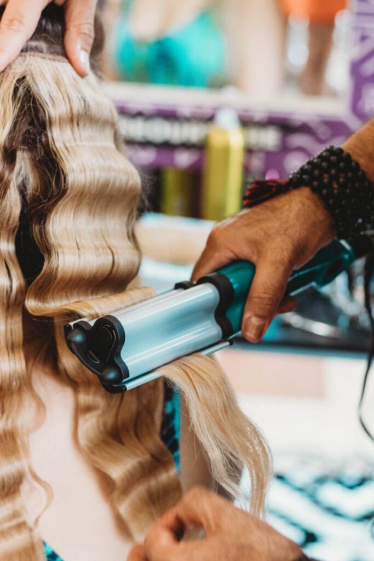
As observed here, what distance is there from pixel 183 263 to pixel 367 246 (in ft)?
2.86

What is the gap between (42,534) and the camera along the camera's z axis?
0.75 metres

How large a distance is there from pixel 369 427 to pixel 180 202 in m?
1.12

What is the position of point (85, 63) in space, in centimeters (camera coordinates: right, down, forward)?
(-14, -29, 80)

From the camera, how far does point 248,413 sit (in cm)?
78

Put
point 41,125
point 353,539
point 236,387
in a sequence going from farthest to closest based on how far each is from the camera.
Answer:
point 236,387 > point 353,539 > point 41,125

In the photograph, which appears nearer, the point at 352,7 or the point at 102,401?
the point at 102,401

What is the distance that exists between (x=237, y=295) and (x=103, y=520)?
0.34 metres

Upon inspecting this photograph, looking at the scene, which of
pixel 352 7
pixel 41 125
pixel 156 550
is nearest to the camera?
pixel 156 550

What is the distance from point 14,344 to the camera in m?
0.74

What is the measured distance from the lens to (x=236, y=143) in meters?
2.04

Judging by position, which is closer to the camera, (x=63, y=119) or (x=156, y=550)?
(x=156, y=550)

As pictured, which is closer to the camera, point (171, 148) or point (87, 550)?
point (87, 550)

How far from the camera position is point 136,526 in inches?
30.1

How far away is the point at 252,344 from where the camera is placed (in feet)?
5.38

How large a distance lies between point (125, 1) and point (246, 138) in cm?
63

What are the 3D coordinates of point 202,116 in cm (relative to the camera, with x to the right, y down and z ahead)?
(6, -59, 217)

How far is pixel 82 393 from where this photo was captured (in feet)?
2.63

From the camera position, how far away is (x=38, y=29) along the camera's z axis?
778 millimetres

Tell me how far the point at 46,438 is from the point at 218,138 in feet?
4.76

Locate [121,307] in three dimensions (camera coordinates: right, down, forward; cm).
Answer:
(-8, 3, 75)

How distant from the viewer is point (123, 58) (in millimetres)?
2105

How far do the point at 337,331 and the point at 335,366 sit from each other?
10cm
